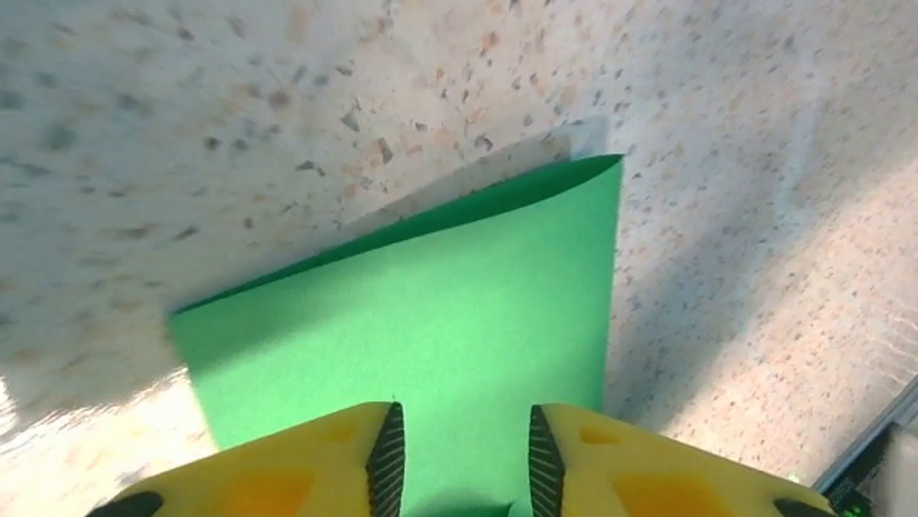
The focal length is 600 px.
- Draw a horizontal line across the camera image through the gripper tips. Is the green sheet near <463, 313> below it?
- No.
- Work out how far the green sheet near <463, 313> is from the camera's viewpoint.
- 12.7 cm.
